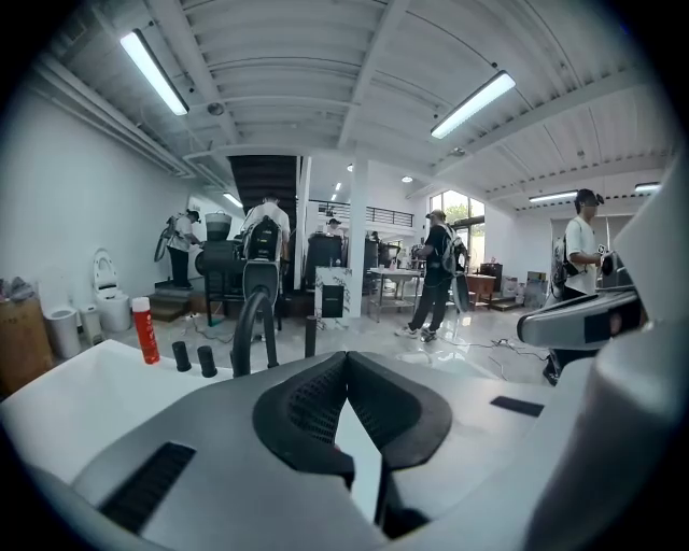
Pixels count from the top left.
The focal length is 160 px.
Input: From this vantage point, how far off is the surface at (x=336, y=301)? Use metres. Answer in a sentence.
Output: From where the picture was taken, the surface at (x=336, y=301) is about 3.03 m away.
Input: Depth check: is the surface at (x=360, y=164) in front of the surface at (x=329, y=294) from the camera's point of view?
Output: No.
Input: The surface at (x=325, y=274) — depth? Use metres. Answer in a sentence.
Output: The distance between the lens and the surface at (x=325, y=274) is 2.92 m.
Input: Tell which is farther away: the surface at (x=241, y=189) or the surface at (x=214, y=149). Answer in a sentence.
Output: Measured from the camera, the farther of the surface at (x=241, y=189) and the surface at (x=214, y=149) is the surface at (x=241, y=189).
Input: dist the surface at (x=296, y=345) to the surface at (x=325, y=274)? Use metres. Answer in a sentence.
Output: The 3D distance between the surface at (x=296, y=345) and the surface at (x=325, y=274) comes to 1.31 m.
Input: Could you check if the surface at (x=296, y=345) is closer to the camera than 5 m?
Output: Yes.
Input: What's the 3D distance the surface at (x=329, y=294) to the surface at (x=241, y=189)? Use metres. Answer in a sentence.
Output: The vector from the surface at (x=329, y=294) to the surface at (x=241, y=189) has a length of 4.15 m.
